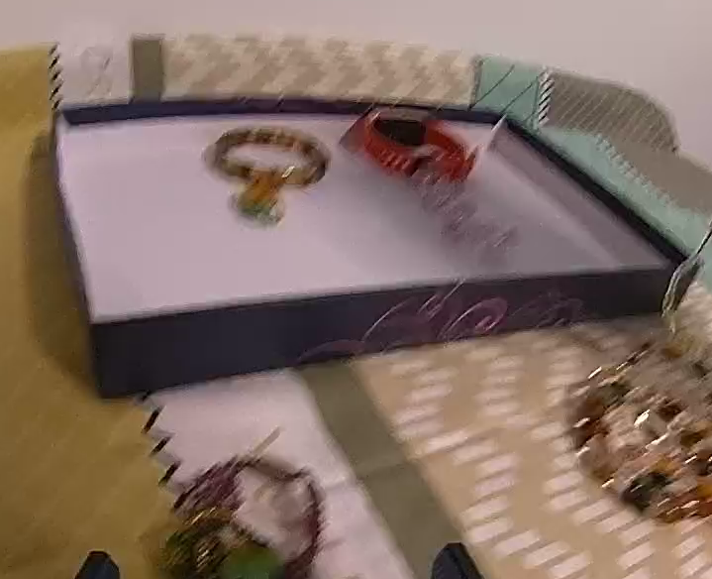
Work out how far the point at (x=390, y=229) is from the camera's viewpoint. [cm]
29.2

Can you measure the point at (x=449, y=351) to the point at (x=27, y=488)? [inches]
6.1

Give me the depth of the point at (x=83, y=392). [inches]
6.8

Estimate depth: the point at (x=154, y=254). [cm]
23.6

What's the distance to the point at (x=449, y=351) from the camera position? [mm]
228

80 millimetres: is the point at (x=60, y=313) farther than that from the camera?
yes

